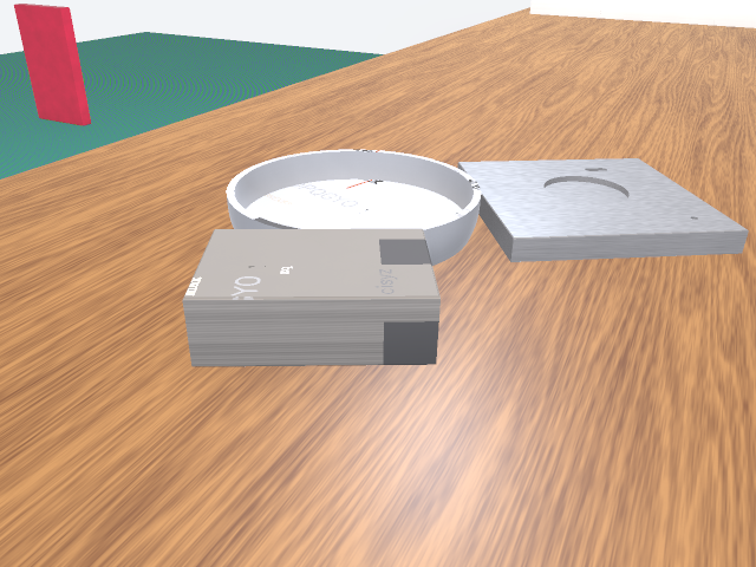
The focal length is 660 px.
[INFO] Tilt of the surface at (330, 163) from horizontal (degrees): 86
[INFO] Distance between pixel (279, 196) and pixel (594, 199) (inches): 8.0
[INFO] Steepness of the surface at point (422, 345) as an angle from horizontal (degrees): 90
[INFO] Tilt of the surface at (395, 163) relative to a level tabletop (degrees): 87
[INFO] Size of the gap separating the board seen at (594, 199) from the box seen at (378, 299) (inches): 2.4
